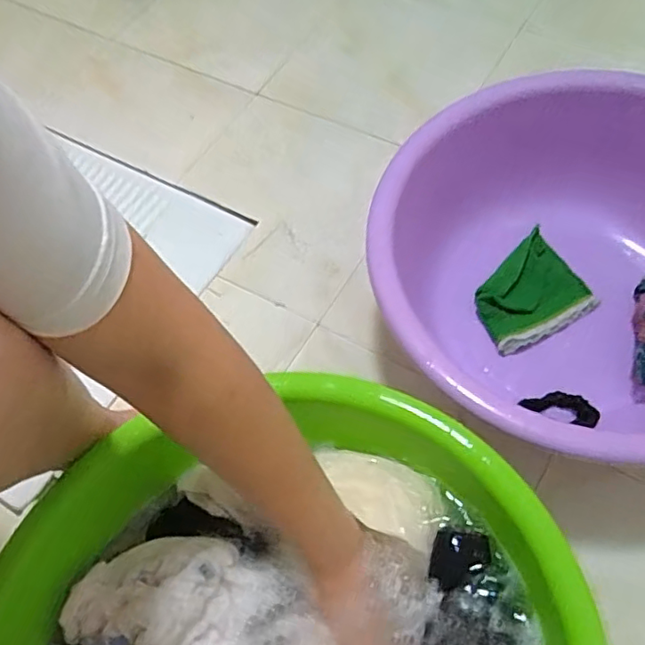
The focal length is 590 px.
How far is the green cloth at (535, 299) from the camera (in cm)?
69.4
